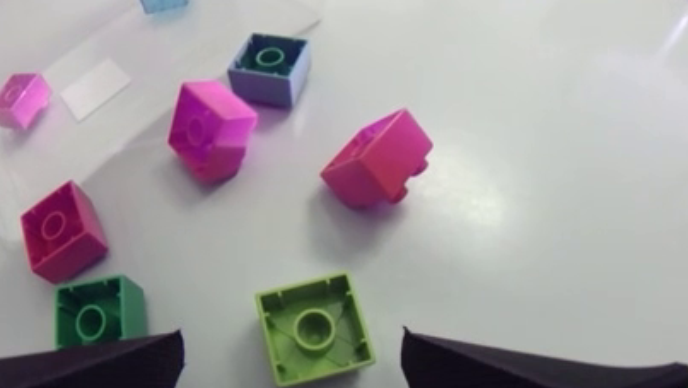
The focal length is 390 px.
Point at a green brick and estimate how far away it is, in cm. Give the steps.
Pixel: (309, 311)
Opposite edges: (303, 284), (326, 376)
Span in pixels = sqrt((326 - 303)**2 + (376 - 284)**2) = 95 px
Actual span ~ 3.1 cm
Distance from the camera = focal length * actual span / span in pixels = 390 * 3.1 / 95 = 12.7 cm
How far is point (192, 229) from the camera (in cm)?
16.0
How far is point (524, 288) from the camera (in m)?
0.140
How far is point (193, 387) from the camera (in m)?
0.134
